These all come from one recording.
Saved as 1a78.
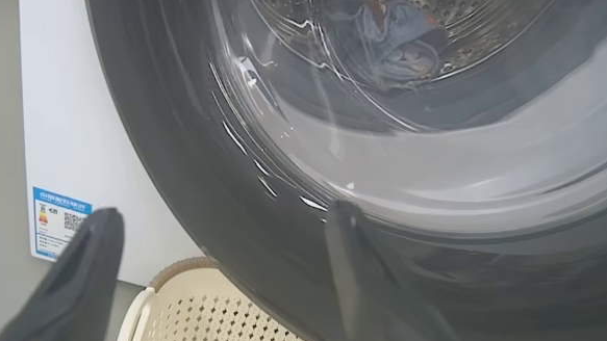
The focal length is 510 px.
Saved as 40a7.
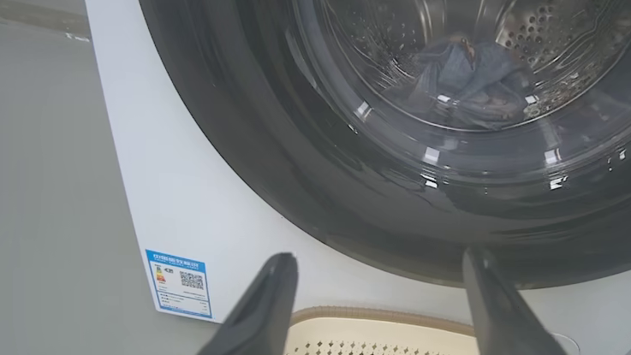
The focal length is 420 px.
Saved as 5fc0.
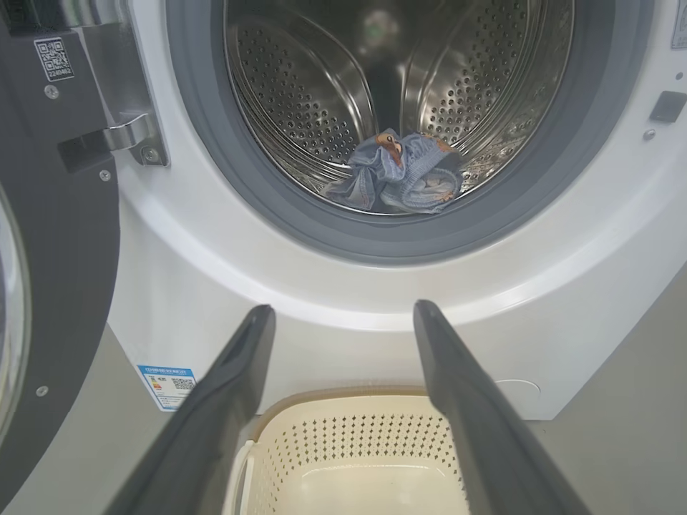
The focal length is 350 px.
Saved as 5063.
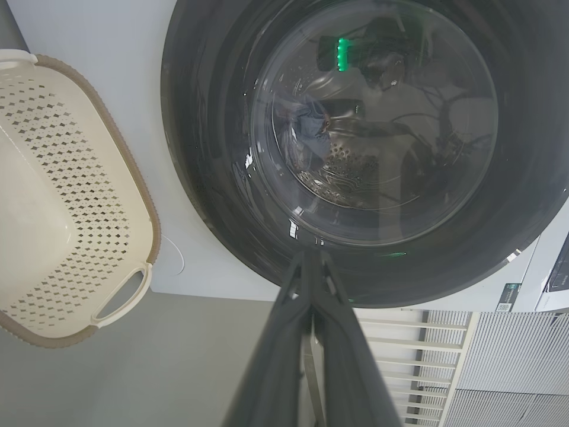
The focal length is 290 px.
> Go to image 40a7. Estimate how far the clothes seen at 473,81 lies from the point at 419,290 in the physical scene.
Around 0.220 meters.
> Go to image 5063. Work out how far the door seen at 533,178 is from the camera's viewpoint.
0.277 meters from the camera.
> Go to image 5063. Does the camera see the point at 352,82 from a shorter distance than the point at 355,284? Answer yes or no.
Yes
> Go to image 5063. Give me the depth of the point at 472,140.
Around 0.298 meters.
